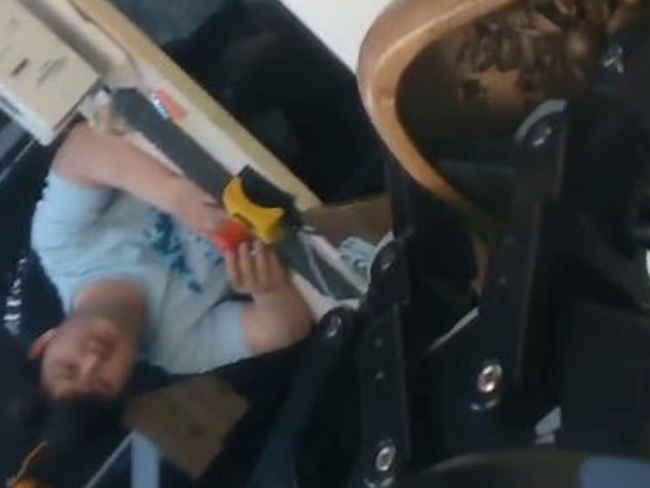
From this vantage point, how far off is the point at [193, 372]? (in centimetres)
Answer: 205.4 cm
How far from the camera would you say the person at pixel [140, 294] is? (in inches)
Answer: 76.8 in
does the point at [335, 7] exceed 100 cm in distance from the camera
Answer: No
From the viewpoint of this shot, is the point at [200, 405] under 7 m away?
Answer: Yes
